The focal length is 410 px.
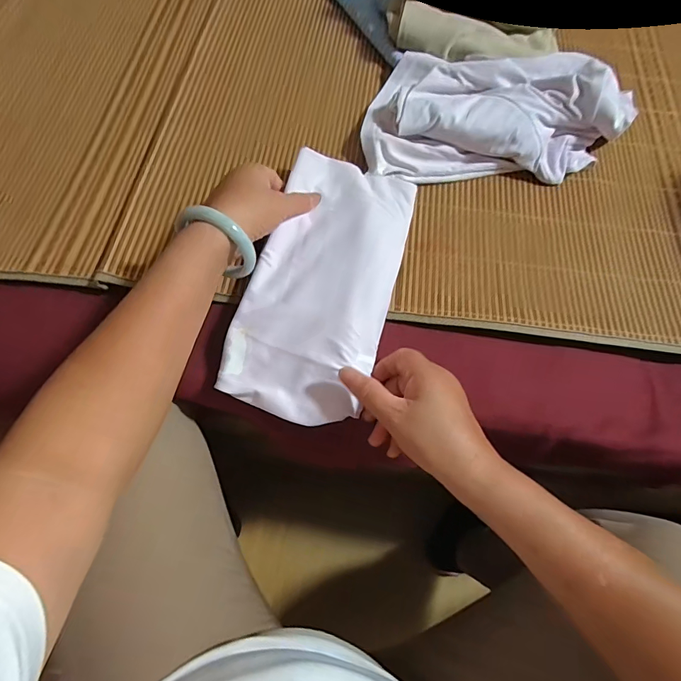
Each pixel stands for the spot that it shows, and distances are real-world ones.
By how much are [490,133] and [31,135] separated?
1.734 feet

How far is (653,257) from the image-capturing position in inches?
17.76

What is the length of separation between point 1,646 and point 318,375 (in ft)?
0.81

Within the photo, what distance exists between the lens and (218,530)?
418 mm

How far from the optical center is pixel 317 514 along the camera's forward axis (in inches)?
29.88

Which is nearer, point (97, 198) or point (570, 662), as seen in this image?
point (570, 662)

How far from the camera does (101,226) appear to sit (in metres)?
0.43

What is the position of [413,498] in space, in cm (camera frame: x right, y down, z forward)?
(13.0, 28.2, 73.2)

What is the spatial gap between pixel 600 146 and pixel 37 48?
73.5 centimetres

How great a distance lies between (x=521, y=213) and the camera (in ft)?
1.54

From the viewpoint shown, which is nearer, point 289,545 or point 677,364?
point 677,364

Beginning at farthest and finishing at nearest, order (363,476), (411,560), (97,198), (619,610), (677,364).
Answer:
(363,476) → (411,560) → (97,198) → (677,364) → (619,610)

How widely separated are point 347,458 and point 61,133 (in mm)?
653

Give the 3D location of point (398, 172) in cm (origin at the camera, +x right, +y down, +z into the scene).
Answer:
(6.7, -19.2, 46.7)

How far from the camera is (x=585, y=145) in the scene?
1.625ft

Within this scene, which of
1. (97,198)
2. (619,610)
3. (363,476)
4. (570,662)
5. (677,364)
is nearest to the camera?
(619,610)

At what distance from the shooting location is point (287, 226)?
0.42 m

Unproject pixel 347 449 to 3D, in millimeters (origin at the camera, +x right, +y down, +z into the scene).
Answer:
(14, 209, 785)

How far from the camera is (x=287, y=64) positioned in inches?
21.80

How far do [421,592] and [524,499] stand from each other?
0.50 m

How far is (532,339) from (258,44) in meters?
0.53

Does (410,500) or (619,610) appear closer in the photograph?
(619,610)

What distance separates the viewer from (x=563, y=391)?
0.39 meters
